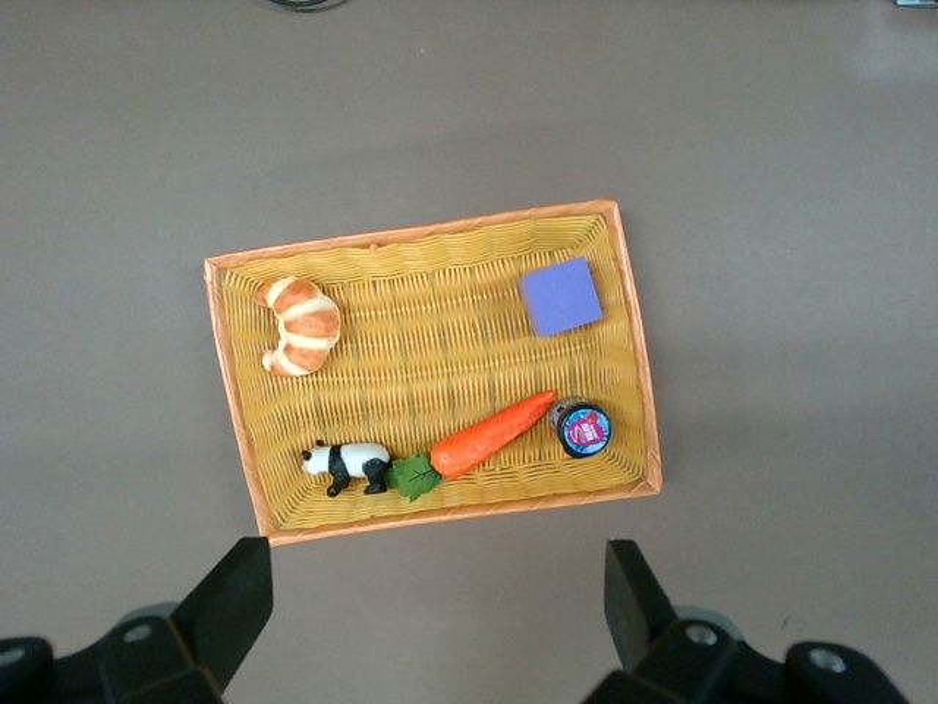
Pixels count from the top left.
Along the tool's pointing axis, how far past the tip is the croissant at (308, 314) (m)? Approximately 0.391 m
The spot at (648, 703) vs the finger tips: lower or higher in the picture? Lower
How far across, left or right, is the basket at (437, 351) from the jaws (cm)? 2.8 cm to the left
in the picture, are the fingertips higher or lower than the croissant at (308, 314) Lower
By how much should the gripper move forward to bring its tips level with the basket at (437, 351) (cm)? Approximately 43.5 cm
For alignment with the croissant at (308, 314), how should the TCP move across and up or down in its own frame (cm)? 15.0 cm to the left and 7.0 cm up
